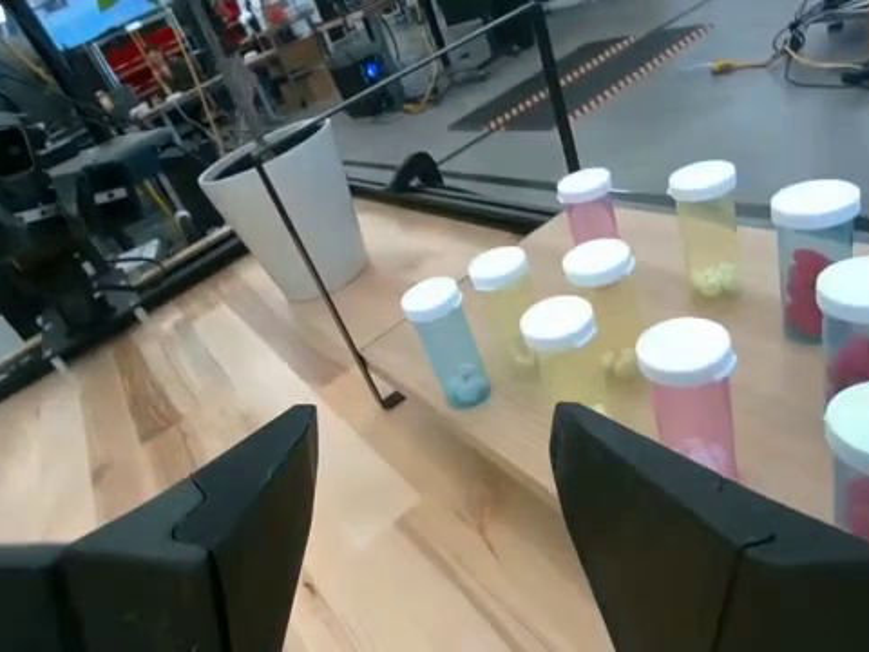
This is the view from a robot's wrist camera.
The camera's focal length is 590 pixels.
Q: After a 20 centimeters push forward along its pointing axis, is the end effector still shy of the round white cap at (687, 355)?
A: no
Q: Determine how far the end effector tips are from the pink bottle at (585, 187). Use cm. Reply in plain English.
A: Measured at the fingertips, my distance to the pink bottle at (585, 187) is 23 centimeters.
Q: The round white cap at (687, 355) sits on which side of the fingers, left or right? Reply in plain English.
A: Aligning the TCP with the round white cap at (687, 355) requires a shift to the right.
